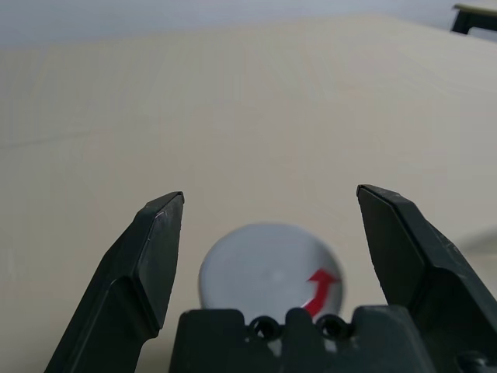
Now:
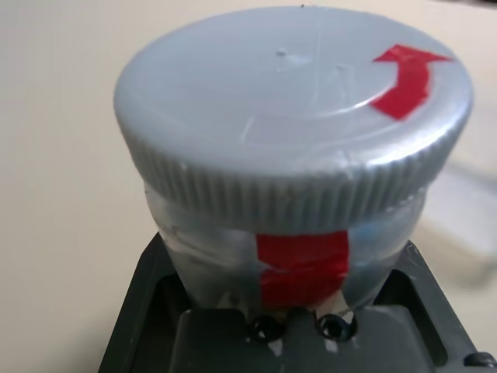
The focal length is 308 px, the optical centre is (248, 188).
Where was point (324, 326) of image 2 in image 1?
on the gripper
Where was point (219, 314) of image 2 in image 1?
on the gripper
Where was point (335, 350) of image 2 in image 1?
on the gripper
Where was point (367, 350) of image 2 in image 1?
on the gripper
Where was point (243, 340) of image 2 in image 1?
on the gripper
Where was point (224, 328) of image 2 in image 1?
on the gripper
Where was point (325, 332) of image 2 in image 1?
on the gripper
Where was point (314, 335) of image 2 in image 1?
on the gripper
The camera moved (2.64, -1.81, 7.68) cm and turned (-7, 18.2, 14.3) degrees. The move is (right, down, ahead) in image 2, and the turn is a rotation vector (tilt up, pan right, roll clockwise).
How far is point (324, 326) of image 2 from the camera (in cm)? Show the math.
Same point in image 1: it moves with the camera, so can't triangulate
Depth by eye ≈ 6.0 cm
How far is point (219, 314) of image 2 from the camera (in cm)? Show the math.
Same point in image 1: it moves with the camera, so can't triangulate
Depth by eye ≈ 6.2 cm
